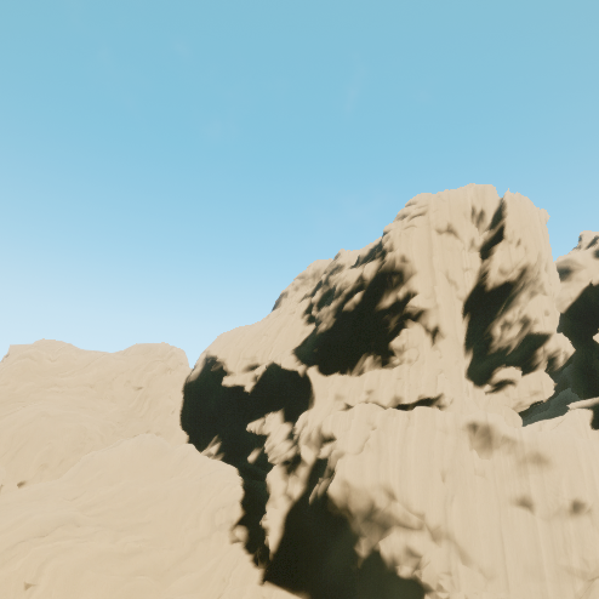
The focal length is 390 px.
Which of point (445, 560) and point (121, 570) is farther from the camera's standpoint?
point (121, 570)

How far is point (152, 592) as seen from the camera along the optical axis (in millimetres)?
23712

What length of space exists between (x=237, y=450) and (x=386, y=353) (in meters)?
19.5

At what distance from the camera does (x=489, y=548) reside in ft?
70.4

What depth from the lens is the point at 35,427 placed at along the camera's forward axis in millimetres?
33698

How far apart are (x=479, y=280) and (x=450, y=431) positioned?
14340 mm

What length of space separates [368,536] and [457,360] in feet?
53.5

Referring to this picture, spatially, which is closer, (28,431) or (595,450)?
(595,450)

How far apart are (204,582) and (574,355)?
43.2 m

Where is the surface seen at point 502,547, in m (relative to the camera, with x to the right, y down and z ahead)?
(11.54, 14.16, 21.73)

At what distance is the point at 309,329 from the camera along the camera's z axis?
1744 inches

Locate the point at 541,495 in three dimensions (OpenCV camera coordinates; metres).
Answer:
(14.24, 11.60, 22.62)

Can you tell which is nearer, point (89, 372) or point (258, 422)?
point (258, 422)

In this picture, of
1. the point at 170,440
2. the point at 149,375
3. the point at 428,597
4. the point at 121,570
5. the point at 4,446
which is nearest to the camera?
the point at 428,597

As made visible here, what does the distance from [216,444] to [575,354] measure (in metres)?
41.1

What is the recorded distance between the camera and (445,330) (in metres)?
31.0

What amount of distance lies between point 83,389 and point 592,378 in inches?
2142

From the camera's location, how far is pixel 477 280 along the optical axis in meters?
33.4

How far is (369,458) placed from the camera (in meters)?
23.4

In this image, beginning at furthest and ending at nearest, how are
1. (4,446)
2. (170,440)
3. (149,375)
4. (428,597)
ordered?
(149,375) → (170,440) → (4,446) → (428,597)

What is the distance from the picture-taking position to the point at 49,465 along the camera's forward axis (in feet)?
109

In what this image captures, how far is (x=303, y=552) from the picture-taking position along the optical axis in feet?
81.9

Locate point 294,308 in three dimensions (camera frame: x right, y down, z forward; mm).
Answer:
(-717, 1336, 50041)
